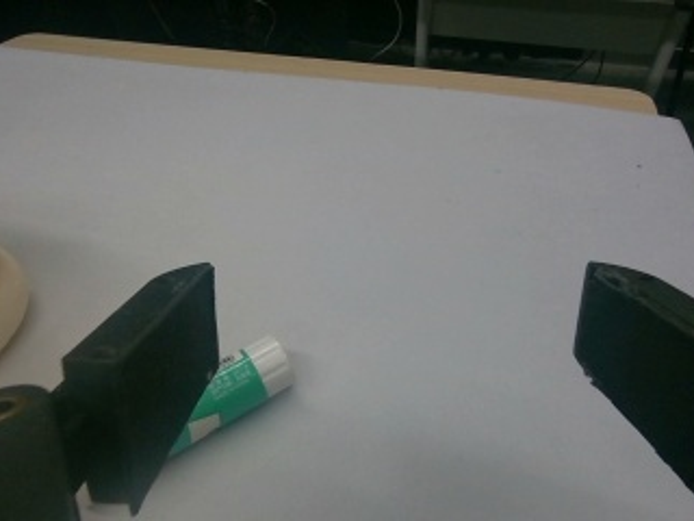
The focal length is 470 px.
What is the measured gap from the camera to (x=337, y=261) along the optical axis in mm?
276

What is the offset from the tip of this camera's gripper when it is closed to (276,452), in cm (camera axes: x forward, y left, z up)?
(8.5, 4.0, -7.4)

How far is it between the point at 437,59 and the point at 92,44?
4.915ft

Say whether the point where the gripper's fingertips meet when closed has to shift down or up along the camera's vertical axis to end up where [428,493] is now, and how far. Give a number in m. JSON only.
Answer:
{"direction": "down", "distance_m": 0.085}

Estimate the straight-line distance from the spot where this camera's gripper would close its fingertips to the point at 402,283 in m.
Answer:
0.151

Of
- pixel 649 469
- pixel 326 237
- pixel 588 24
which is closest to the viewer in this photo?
pixel 649 469

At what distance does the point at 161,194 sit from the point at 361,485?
240 millimetres

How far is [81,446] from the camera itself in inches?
2.46

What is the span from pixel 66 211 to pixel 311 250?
0.177m

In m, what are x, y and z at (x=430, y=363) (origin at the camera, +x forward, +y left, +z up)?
(0.225, -0.040, -0.049)

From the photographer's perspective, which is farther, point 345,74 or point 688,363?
point 345,74

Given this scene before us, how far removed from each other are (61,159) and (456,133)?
0.312 m

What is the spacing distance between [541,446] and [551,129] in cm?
26.6

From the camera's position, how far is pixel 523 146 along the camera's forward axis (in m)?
0.354

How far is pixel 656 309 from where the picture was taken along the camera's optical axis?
7.4cm

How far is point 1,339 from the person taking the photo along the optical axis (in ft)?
0.761

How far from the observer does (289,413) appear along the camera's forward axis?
21.0 centimetres

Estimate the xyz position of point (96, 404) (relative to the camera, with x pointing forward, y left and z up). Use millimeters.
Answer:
(62, 33, -19)

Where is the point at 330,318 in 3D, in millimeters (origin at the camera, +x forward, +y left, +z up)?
(247, 8, -30)

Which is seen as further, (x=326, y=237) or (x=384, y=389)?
(x=326, y=237)

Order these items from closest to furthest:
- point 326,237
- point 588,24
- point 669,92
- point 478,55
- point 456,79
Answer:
point 326,237 < point 456,79 < point 588,24 < point 669,92 < point 478,55

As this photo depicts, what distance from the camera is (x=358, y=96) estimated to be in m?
0.425

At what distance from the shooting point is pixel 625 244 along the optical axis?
0.275 metres

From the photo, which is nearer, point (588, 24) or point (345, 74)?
point (345, 74)

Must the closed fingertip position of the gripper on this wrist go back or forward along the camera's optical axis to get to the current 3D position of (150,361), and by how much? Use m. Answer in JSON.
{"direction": "back", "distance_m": 0.043}

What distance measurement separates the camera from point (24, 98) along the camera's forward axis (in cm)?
45.5
